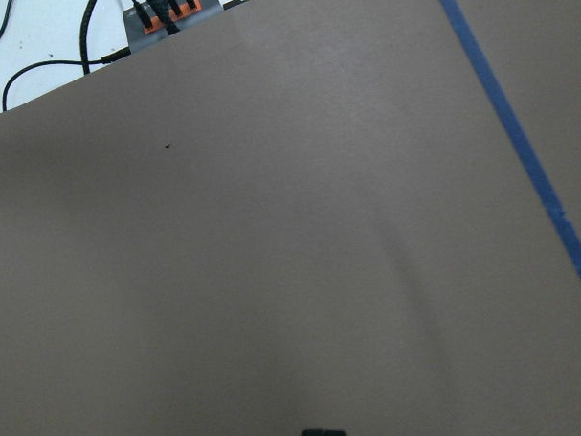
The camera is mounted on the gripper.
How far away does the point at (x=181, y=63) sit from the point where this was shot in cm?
Approx. 32.3 centimetres
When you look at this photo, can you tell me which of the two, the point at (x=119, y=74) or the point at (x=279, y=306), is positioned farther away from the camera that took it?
The point at (x=119, y=74)
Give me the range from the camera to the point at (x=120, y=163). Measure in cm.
Approx. 31.6 centimetres
